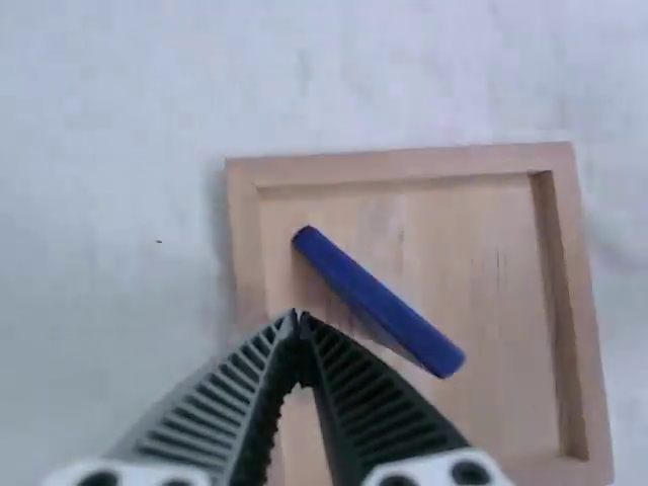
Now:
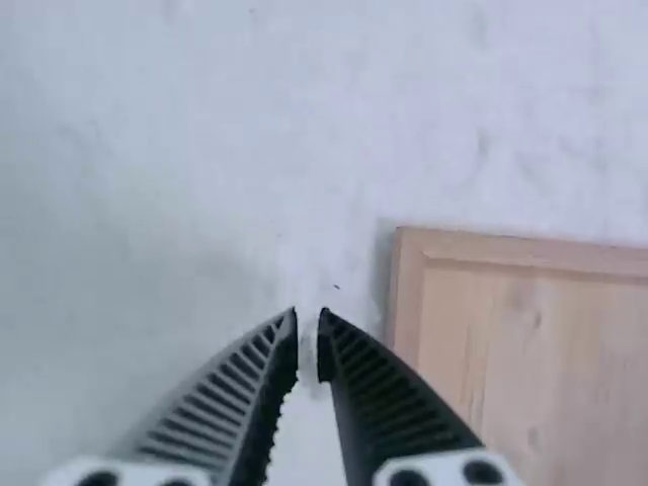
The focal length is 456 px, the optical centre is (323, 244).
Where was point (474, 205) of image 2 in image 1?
[308, 125]
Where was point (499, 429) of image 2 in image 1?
hidden
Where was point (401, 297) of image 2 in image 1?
[235, 236]
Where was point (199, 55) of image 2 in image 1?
out of view
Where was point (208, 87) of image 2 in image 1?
out of view
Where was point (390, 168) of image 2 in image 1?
[205, 99]
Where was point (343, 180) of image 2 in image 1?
[152, 121]
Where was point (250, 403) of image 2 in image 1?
on the gripper
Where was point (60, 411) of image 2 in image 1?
out of view
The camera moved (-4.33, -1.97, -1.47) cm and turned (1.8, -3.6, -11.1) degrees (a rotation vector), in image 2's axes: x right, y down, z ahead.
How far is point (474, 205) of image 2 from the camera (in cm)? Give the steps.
Match in image 1: (308, 125)
Lens distortion: small
Corrected for the turn = (308, 125) rotated by (-1.8, 3.6, 11.1) degrees = (358, 142)
Shift in x = 358 - 474 = -116 px
Pixels from centre = 358 - 323 = 35 px
Depth = (focal length * move right - pixels from centre * move ahead) / shift = (456 * (-4.33) - 35 * (-1.47)) / (-116) = (-1974.48 - (-51.45)) / (-116) = -1923.03 / (-116) = 16.6 cm
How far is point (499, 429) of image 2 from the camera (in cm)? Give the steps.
Match in image 1: hidden, so can't triangulate
Estimated depth ≈ 16.1 cm
